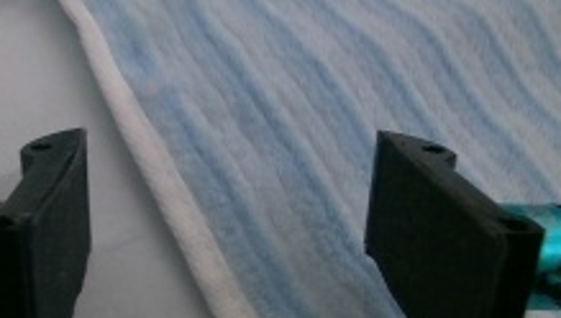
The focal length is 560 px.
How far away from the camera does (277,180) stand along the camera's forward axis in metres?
0.127

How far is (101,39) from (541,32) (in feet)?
0.445

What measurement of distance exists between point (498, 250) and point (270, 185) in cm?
6.0

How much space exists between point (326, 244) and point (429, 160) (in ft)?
0.126

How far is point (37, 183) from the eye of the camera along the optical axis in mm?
73

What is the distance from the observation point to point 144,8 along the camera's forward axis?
0.460 feet

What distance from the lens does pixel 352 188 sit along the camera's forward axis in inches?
5.23

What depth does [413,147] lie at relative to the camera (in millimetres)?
97

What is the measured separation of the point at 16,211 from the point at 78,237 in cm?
1.8

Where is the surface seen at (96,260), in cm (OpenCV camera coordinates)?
(-3.6, 2.0, 10.4)

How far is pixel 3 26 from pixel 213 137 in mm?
57

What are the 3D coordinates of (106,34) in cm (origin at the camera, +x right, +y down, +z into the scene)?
(-4.3, -3.1, 13.2)

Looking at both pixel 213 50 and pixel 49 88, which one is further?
pixel 213 50

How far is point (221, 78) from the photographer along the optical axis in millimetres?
137

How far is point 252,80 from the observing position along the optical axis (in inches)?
5.49

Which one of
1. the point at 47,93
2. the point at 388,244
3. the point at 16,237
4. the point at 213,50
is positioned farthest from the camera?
the point at 213,50

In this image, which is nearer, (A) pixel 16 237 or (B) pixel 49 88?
(A) pixel 16 237

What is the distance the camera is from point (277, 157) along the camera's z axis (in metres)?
0.130

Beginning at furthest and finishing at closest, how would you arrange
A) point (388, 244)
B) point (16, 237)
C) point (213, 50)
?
point (213, 50), point (388, 244), point (16, 237)

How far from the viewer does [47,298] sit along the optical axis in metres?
0.068

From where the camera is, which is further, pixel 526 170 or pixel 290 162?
pixel 526 170

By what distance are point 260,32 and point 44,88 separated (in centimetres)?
5.9

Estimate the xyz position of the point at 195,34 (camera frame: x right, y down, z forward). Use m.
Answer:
(-0.022, -0.032, 0.141)
